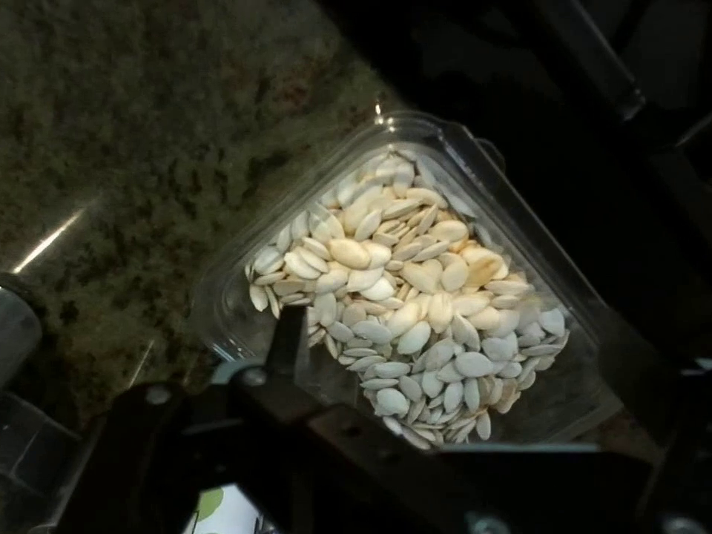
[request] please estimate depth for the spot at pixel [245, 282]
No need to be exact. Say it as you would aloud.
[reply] Twenty-six centimetres
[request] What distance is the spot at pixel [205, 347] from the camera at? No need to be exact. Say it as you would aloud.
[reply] Thirty-two centimetres
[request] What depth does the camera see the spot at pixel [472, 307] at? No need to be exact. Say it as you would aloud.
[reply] Twenty-seven centimetres
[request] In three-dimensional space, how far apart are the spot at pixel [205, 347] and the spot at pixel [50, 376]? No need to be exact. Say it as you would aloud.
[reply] Ten centimetres
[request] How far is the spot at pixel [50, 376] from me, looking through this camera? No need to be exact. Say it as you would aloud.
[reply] Thirty-three centimetres
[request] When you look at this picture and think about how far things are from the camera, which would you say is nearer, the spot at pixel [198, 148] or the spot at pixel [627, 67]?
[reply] The spot at pixel [627, 67]
